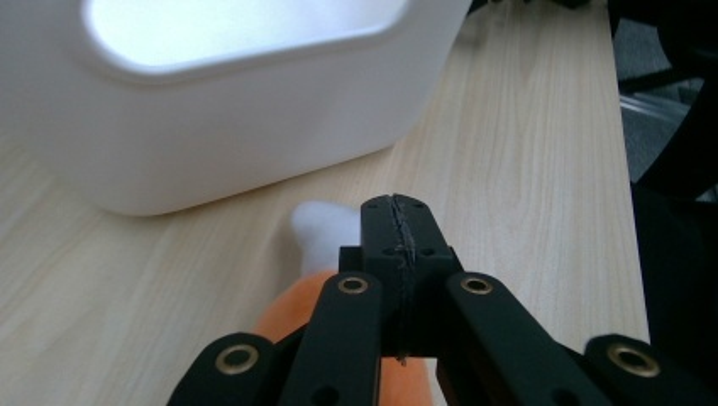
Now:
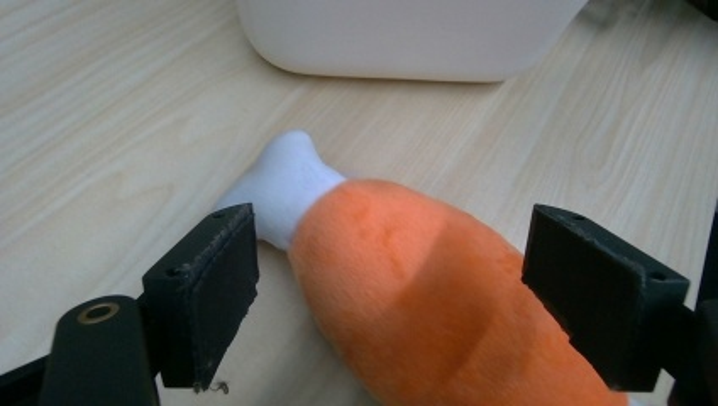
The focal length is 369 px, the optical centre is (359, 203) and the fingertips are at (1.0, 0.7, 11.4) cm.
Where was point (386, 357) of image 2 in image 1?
out of view
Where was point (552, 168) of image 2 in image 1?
[471, 221]
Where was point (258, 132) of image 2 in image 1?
[131, 301]
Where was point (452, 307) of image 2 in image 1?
out of view
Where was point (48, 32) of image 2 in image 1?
out of view
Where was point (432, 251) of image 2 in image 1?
out of view
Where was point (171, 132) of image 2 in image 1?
[15, 344]
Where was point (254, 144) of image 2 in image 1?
[131, 319]
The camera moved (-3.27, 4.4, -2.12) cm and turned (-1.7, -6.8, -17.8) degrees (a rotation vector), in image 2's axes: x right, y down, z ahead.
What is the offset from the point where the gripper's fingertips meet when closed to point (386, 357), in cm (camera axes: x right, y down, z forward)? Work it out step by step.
In image 1: out of view, so can't triangulate
Depth ≈ 12.1 cm
Right of the camera = (x - centre x) · depth / focal length = (386 - 359) · 12.1 / 369 = 0.9 cm
Down from the camera = (y - centre y) · depth / focal length = (357 - 203) · 12.1 / 369 = 5.0 cm
Offset = (right, down, depth) - fingertips = (0.9, 5.0, 12.1) - (1.0, 0.7, 11.4) = (-0.1, 4.3, 0.7) cm
Between the fingers? no
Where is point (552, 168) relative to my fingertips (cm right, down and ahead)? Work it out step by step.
In image 1: (471, 221)
Lens distortion: small
Without the rotation = (471, 221) rotated by (1.7, 6.8, 17.8) degrees = (510, 252)
Parallax in y = 252 - 168 = 84 px
Pixels from centre = 252 - 203 = 49 px
Depth = (focal length · move down - pixels from centre · move ahead) / parallax = (369 · 4.4 - 49 · (-2.12)) / 84 = (1623.6 - (-103.88)) / 84 = 1727.48 / 84 = 20.6 cm
Right of the camera = (x - centre x) · depth / focal length = (552 - 359) · 20.6 / 369 = 10.8 cm
Down from the camera = (y - centre y) · depth / focal length = (168 - 203) · 20.6 / 369 = -2.0 cm
Offset = (right, down, depth) - fingertips = (10.8, -2.0, 20.6) - (1.0, 0.7, 11.4) = (9.8, -2.7, 9.2) cm
Between the fingers? no
